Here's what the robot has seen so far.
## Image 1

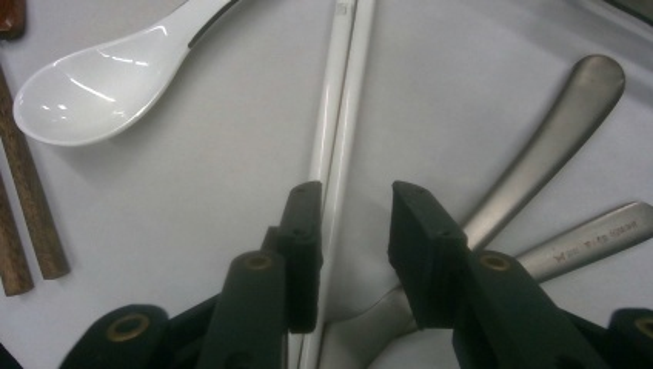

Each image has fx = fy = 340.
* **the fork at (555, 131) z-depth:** 11.8 centimeters.
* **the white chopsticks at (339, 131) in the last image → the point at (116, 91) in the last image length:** 9.1 centimeters.
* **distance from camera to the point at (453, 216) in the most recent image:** 12.2 centimeters.
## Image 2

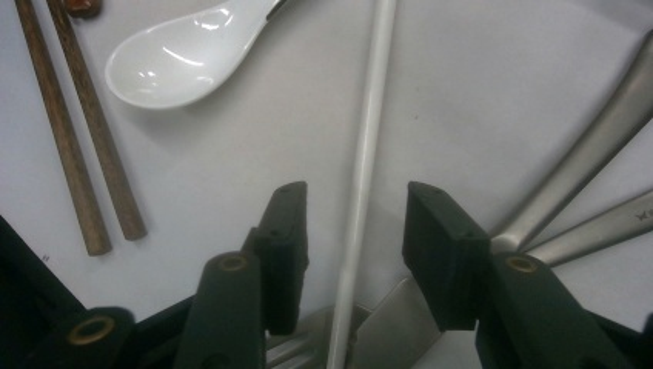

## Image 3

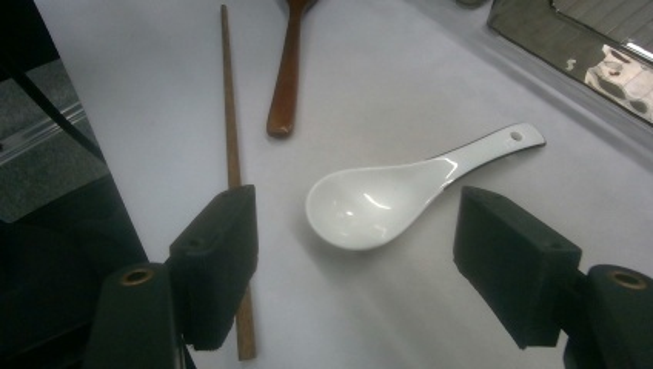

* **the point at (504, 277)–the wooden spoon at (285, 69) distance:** 18.2 centimeters.
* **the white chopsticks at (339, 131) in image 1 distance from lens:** 13.2 centimeters.
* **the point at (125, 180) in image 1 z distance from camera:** 14.0 centimeters.
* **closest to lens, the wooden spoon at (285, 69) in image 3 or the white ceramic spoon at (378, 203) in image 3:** The white ceramic spoon.
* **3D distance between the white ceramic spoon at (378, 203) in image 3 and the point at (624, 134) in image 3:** 14.2 centimeters.
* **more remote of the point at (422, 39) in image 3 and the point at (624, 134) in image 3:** The point at (422, 39) in image 3.
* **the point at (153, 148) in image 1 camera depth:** 14.1 centimeters.
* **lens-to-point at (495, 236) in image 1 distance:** 11.4 centimeters.
